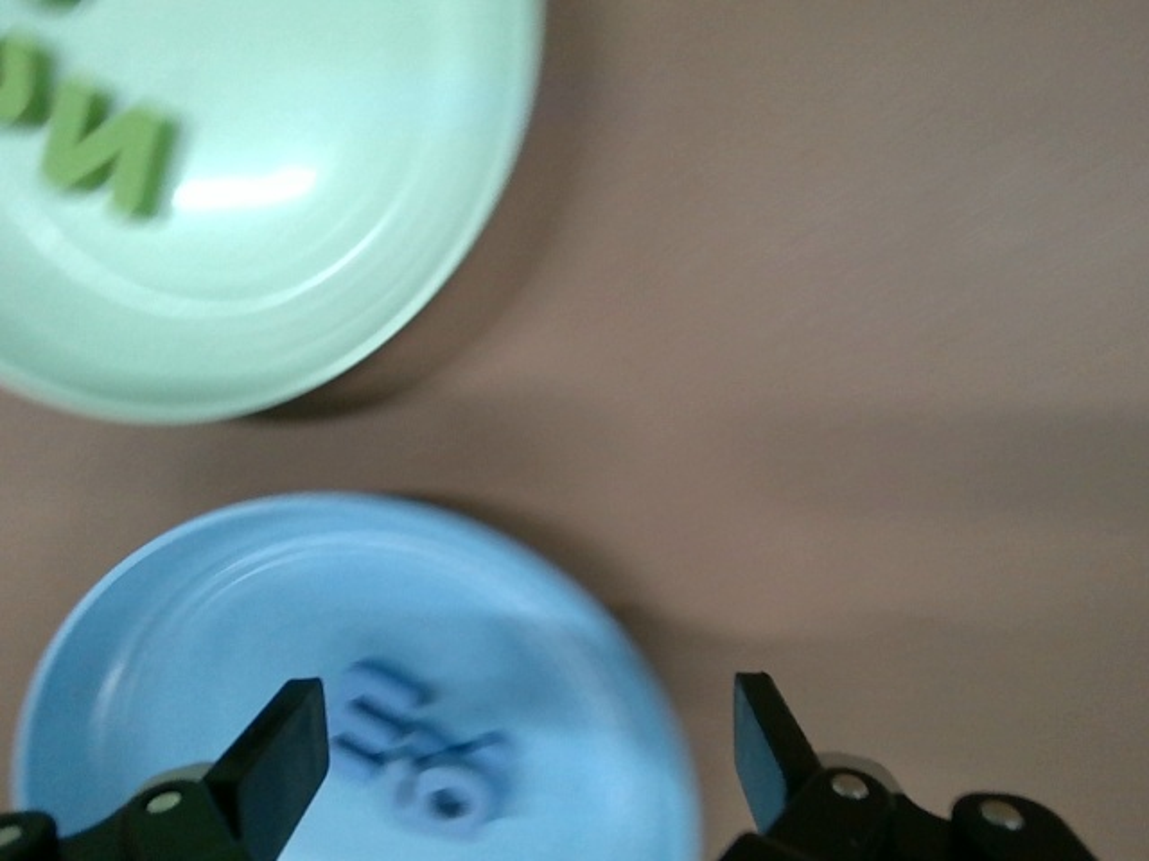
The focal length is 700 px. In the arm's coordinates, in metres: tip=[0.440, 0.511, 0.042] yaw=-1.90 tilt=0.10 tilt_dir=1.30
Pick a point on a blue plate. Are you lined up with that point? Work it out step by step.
Blue plate: pixel (516, 736)
Spot straight below the gripper: (555, 616)
Gap right in the picture: about -0.013 m
Gap up in the picture: about -0.040 m
Picture right, in the arm's axes = (cos(yaw), sin(yaw)) = (cos(-1.90), sin(-1.90)) = (-0.323, -0.946)
Picture up, in the arm's axes = (-sin(yaw), cos(yaw)) = (0.946, -0.323)
Move = gap right * picture right + gap up * picture up = -0.013 * (-0.323, -0.946) + (-0.040) * (0.946, -0.323) = (-0.034, 0.025) m
Goal = tip + move = (0.440, 0.511) + (-0.034, 0.025) = (0.406, 0.536) m
Length of the move = sqrt((-0.034)^2 + 0.025^2) = 0.042 m
Lined up (within 0.02 m)? 0.042 >= 0.02, so no
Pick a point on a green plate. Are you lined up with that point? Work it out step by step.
Green plate: pixel (289, 169)
Spot straight below the gripper: (555, 616)
Gap right in the picture: about -0.074 m
Gap up in the picture: about 0.131 m
Picture right, in the arm's axes = (cos(yaw), sin(yaw)) = (cos(-1.90), sin(-1.90)) = (-0.323, -0.946)
Picture up, in the arm's axes = (-sin(yaw), cos(yaw)) = (0.946, -0.323)
Move = gap right * picture right + gap up * picture up = -0.074 * (-0.323, -0.946) + 0.131 * (0.946, -0.323) = (0.148, 0.028) m
Goal = tip + move = (0.440, 0.511) + (0.148, 0.028) = (0.588, 0.539) m
Length of the move = sqrt(0.148^2 + 0.028^2) = 0.151 m
Lined up (within 0.02 m)? 0.151 >= 0.02, so no
